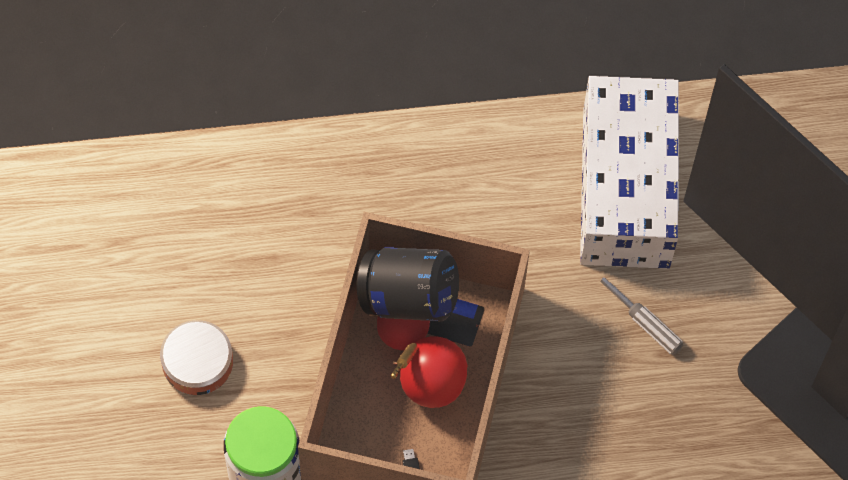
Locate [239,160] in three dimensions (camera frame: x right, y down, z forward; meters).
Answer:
(-0.228, -0.098, 3.070)

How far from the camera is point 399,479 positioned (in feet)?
9.23

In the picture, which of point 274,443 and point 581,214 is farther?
point 581,214

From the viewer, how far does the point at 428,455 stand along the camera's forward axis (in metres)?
2.92

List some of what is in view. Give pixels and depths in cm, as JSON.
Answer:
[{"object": "box", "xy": [630, 172], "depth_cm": 296.6}]

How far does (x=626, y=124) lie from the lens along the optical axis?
2.99 m

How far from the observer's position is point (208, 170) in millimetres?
3064

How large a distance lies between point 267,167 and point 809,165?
748mm

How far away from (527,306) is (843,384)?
39.2 cm

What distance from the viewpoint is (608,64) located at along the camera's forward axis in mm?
3923

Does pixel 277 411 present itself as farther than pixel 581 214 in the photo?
No

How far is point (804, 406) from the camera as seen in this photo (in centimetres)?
294.2

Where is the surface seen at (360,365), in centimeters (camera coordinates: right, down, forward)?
(-7.6, 15.0, 296.2)

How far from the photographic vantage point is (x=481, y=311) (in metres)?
2.99

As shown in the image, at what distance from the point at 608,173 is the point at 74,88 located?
3.989 ft

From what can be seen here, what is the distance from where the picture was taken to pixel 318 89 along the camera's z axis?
3899mm

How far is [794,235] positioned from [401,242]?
476mm
